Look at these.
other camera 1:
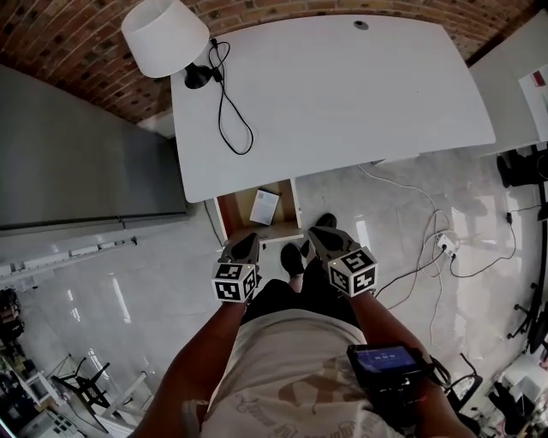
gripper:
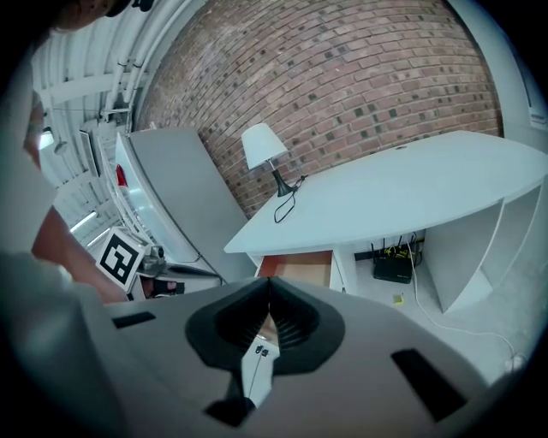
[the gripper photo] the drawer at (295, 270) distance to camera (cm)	50.5
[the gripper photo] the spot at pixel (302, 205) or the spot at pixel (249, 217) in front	spot at pixel (302, 205)
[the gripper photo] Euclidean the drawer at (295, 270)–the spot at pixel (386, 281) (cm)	67.5
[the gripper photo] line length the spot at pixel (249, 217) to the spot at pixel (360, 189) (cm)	96.3
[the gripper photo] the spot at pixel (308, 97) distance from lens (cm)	54.2
